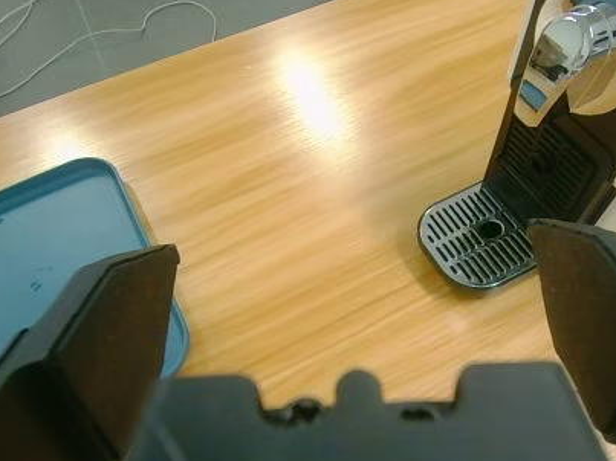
[request] is the chrome spout at (581, 45) more distant from the lens than the slotted drip tray at (483, 237)
Return a boolean.
[reply] false
[request] Distance of the point at (329, 365) from the lens? Give it in m. Digits only.
[reply] 0.31
[request] closest to cam between the point at (385, 90) and the point at (182, 237)?
[reply] point at (182, 237)
[request] Could you check which is nearer to the camera, the point at (179, 61) or the point at (155, 32)?
[reply] point at (179, 61)
[request] what depth is the point at (202, 186) at
Give it in m. Digits only.
[reply] 0.42
